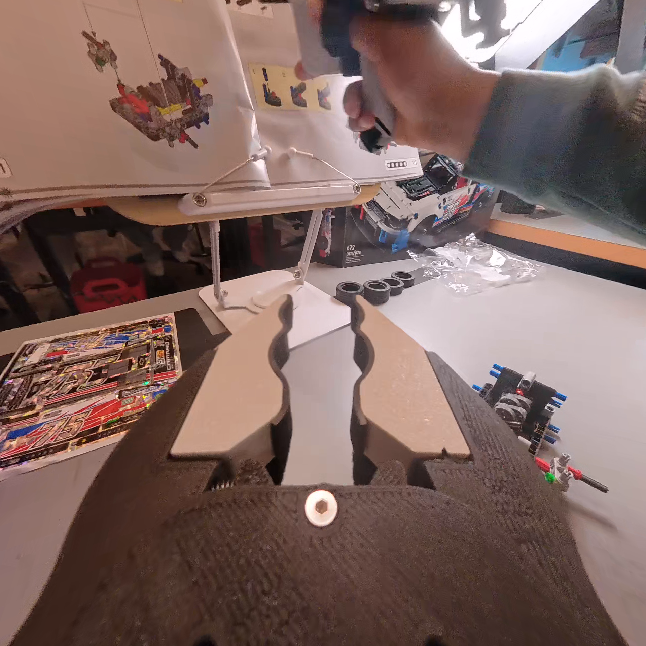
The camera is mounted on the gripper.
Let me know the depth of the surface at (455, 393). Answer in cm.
The camera is 7.9 centimetres from the surface at (455, 393).
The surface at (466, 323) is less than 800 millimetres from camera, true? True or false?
true
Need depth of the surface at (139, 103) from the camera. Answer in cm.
Close to 20.4 centimetres.
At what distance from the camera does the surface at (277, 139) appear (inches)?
Its depth is about 11.2 inches.
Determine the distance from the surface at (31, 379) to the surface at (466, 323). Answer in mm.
That's roughly 515 millimetres.
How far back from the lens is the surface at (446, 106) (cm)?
21.6 centimetres, roughly.
